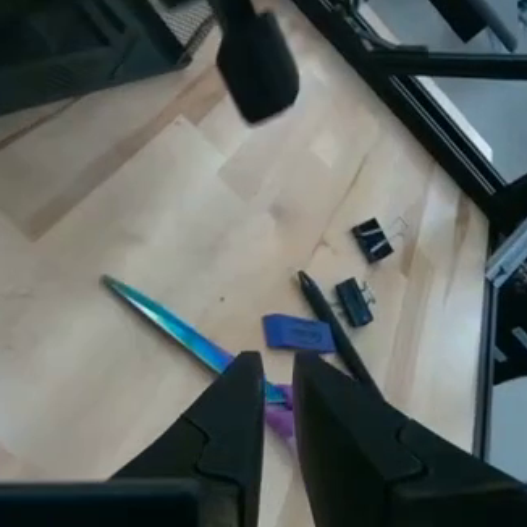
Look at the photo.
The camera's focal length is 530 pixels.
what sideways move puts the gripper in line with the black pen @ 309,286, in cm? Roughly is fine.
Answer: 4 cm right
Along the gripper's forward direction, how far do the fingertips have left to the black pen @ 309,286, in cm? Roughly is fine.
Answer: 23 cm
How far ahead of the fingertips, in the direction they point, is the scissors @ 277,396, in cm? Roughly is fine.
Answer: 15 cm
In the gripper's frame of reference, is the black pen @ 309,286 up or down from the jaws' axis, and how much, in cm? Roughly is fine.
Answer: 7 cm down
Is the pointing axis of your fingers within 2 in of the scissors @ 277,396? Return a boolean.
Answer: false
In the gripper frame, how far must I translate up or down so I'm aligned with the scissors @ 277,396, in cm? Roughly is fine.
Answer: 10 cm down
